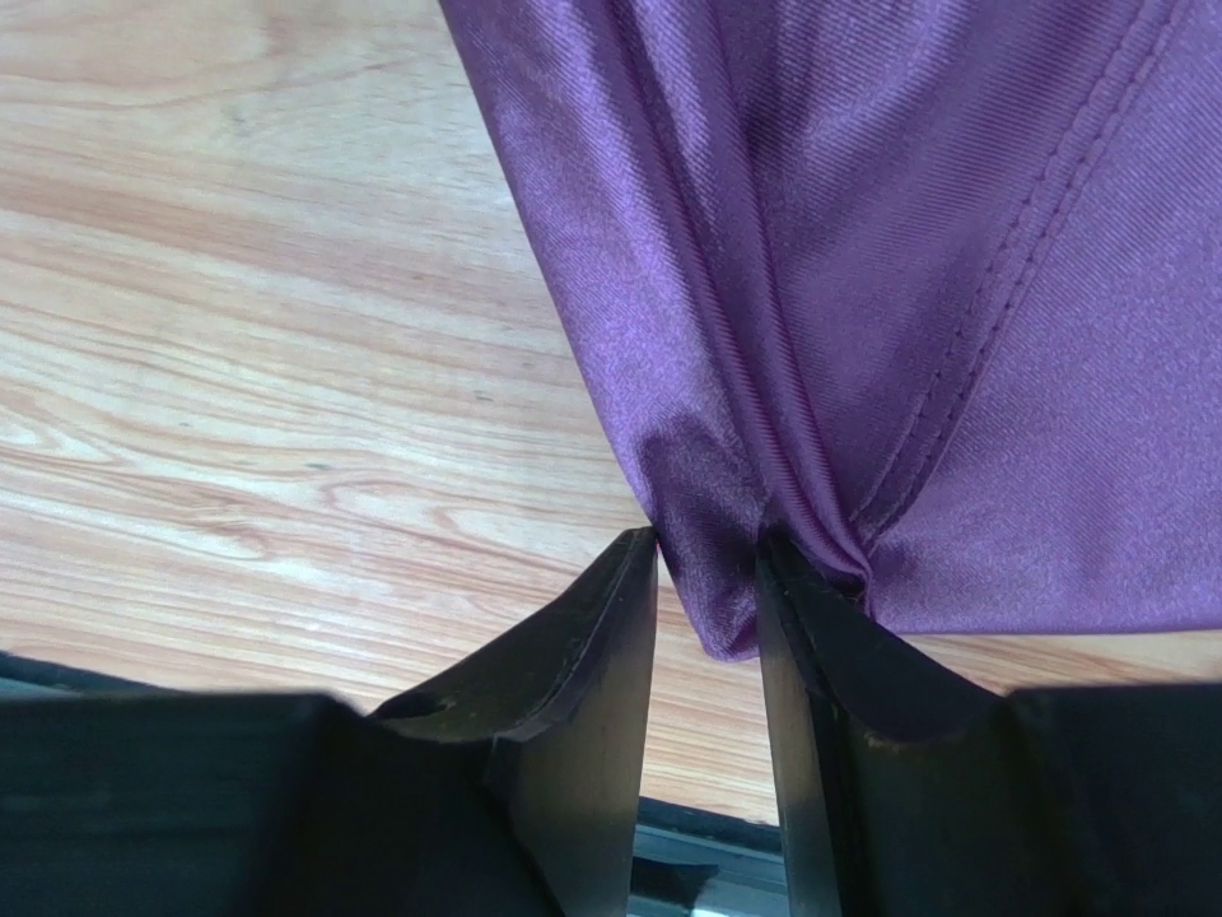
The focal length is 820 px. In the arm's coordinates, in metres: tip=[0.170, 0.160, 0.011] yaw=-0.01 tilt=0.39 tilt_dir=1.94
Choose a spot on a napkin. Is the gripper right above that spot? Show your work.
Napkin: at (1059, 287)
Spot straight below the gripper: (710, 549)
Error right in the image ~ 0.051 m
Error up in the image ~ 0.052 m
Image right, in the arm's axes = (cos(yaw), sin(yaw)) = (cos(-0.01), sin(-0.01)) = (1.000, -0.010)
Image up, in the arm's axes = (-sin(yaw), cos(yaw)) = (0.010, 1.000)
Move = error right * image right + error up * image up = 0.051 * (1.000, -0.010) + 0.052 * (0.010, 1.000) = (0.052, 0.051) m
Target = tip + move = (0.170, 0.160) + (0.052, 0.051) = (0.222, 0.211) m
Length of the move = sqrt(0.052**2 + 0.051**2) = 0.073 m
Lined up (within 0.02 m)? 0.073 >= 0.02, so no
